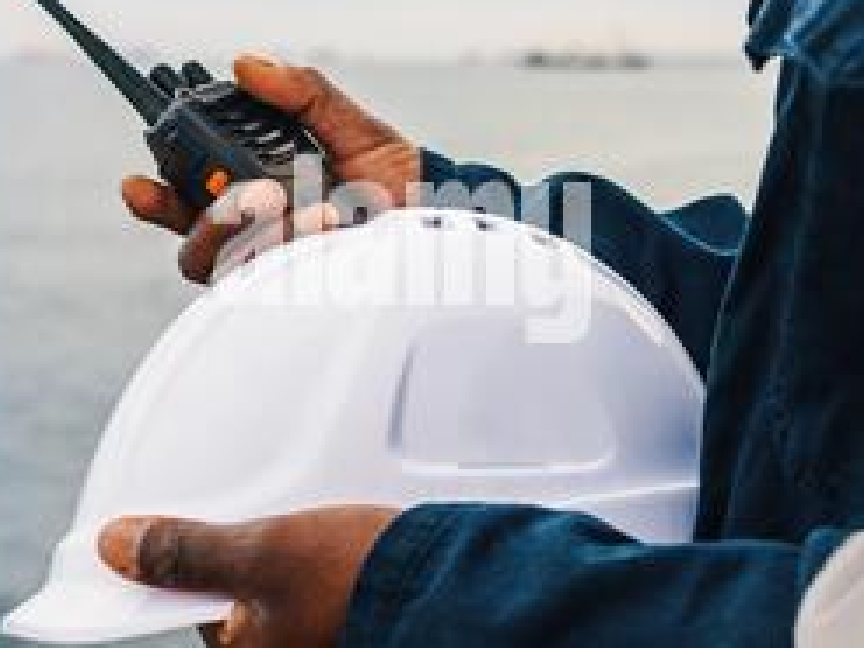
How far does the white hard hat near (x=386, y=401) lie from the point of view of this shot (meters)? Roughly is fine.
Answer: ~1.29 m.
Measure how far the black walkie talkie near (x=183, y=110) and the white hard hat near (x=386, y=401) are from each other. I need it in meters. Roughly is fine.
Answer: ~0.22 m.
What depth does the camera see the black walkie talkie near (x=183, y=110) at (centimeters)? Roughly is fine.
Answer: ~145 cm.
